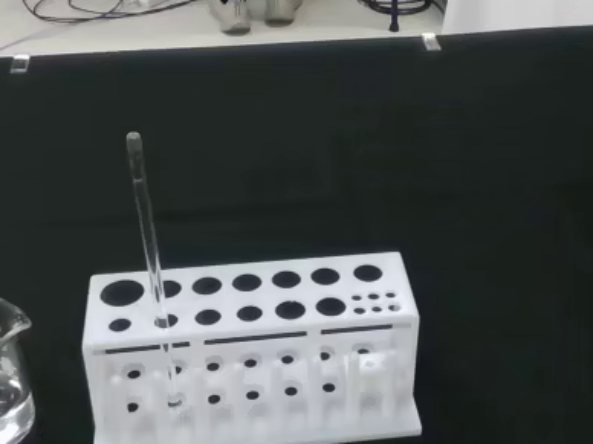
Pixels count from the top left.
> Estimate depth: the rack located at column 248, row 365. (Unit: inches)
26.4 inches.
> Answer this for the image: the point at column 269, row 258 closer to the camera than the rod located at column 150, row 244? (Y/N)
N.
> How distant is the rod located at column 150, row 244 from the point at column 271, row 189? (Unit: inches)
13.0 inches.
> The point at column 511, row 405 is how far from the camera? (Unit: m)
0.702 metres.
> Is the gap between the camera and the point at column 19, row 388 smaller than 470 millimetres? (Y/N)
N.
